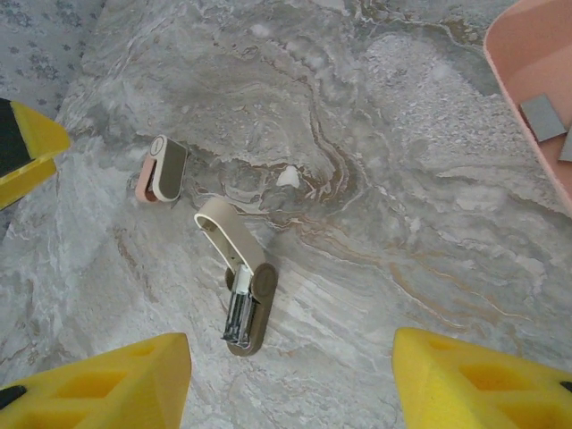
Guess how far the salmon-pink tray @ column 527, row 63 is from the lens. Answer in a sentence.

The distance between the camera and the salmon-pink tray @ column 527, row 63 comes out to 0.196 m.

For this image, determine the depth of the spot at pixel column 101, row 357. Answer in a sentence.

The photo places the spot at pixel column 101, row 357 at a depth of 0.076 m.

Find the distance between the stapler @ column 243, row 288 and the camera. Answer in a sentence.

The estimated depth of the stapler @ column 243, row 288 from the camera is 0.237 m.

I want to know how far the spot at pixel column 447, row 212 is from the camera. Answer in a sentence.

The spot at pixel column 447, row 212 appears at a camera distance of 0.200 m.

